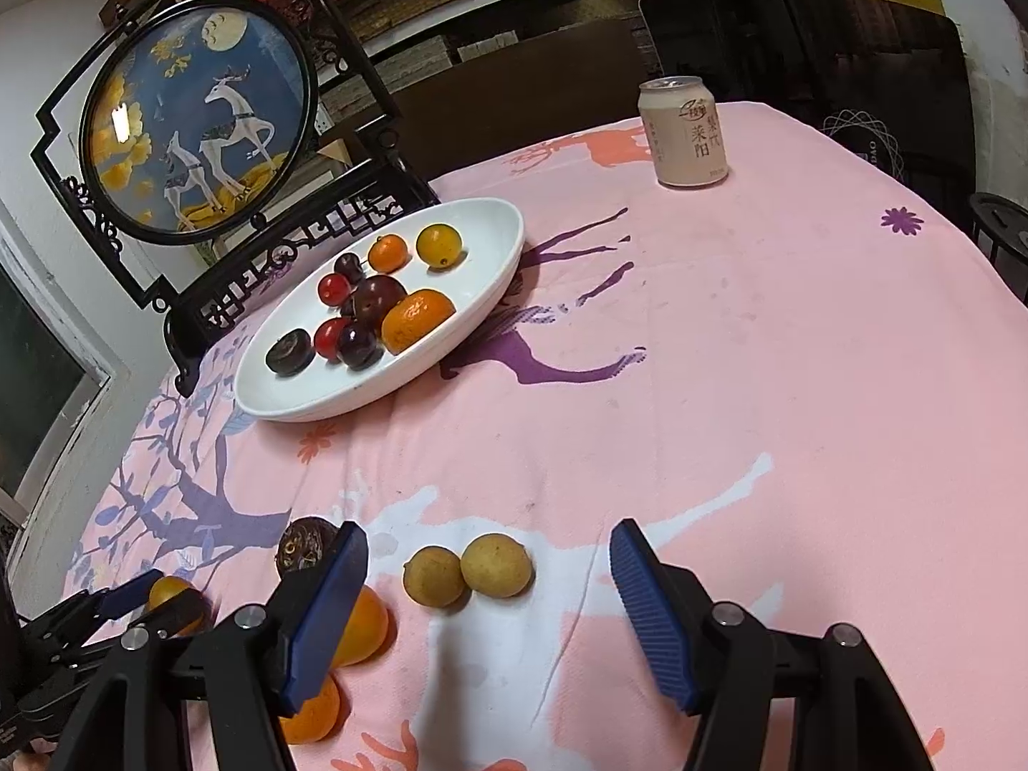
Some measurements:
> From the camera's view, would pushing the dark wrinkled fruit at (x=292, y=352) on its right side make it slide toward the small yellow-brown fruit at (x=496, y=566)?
no
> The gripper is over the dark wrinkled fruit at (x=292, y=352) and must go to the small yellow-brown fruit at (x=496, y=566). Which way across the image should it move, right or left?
right
